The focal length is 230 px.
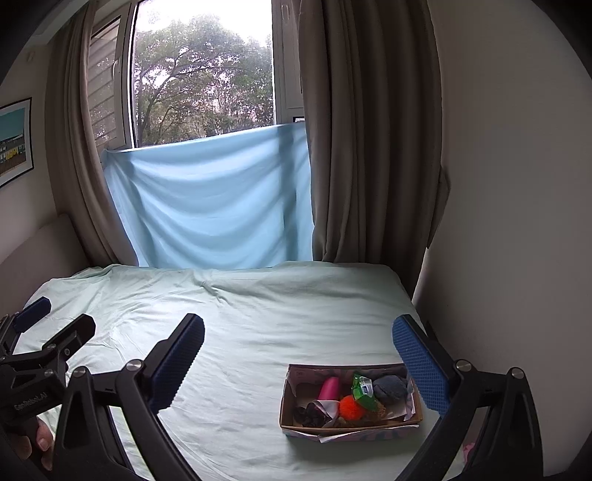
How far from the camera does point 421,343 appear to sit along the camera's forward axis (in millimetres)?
86

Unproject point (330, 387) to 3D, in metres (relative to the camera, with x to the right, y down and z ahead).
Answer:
(0.083, 0.327, 0.480)

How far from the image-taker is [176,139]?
0.97 metres

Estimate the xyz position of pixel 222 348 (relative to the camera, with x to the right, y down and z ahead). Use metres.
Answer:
(-0.242, 0.314, 0.674)

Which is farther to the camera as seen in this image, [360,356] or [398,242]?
[398,242]

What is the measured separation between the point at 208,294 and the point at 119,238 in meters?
0.79

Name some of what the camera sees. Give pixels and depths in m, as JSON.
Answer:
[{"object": "green packet", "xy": [363, 387], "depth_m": 0.453}, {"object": "orange pom-pom", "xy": [350, 407], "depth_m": 0.429}, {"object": "grey cloth ball", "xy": [389, 387], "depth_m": 0.443}, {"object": "blue cloth", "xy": [207, 207], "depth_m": 1.128}, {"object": "bed sheet", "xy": [241, 315], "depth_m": 0.801}, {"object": "dark scrunchie", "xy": [313, 413], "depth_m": 0.452}]

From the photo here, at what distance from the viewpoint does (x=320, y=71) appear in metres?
0.61

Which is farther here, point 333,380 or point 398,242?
point 398,242

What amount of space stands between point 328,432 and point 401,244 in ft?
2.89

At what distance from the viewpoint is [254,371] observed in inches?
23.83

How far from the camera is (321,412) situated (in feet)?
1.45

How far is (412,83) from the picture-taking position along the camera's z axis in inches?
23.99

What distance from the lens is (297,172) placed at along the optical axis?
1.04m

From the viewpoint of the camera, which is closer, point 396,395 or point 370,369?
point 396,395

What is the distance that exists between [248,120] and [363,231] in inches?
29.84

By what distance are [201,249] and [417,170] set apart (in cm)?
120.0

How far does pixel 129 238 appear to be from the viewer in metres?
1.21
